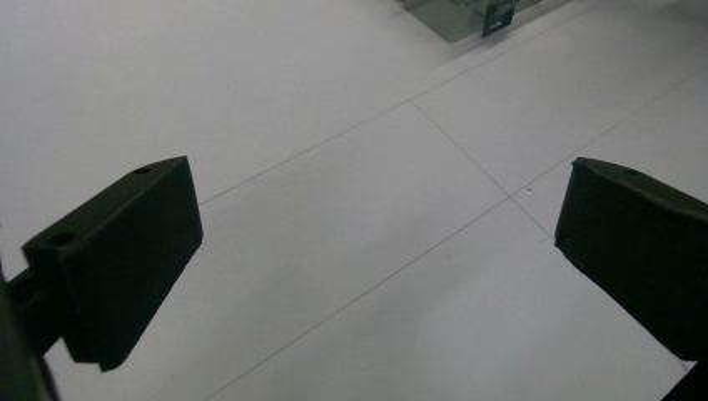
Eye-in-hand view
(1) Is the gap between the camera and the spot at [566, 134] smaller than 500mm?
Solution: Yes.
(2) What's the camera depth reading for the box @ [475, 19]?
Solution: 266mm.
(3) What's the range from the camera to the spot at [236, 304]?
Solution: 175mm.
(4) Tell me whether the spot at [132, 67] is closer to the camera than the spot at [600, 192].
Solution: No.
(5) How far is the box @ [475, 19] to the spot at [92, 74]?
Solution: 280mm.
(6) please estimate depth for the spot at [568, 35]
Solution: 280mm.
